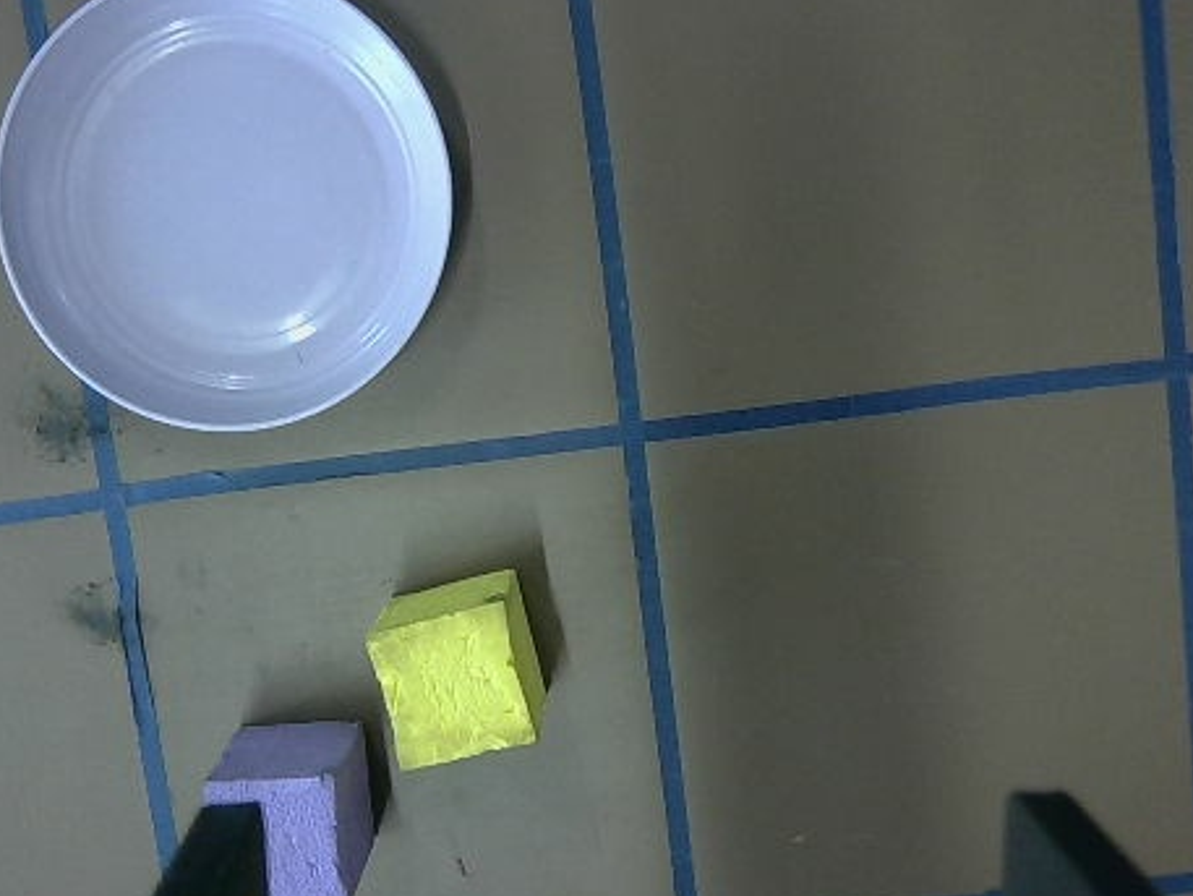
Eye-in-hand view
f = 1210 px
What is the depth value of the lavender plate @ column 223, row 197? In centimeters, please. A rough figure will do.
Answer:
~54 centimeters
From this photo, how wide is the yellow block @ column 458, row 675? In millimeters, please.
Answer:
~69 millimeters
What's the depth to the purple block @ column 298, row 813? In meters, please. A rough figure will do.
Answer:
~0.50 meters
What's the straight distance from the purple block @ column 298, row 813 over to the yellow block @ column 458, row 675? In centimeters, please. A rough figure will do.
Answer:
~9 centimeters
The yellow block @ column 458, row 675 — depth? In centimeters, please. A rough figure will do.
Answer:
~50 centimeters
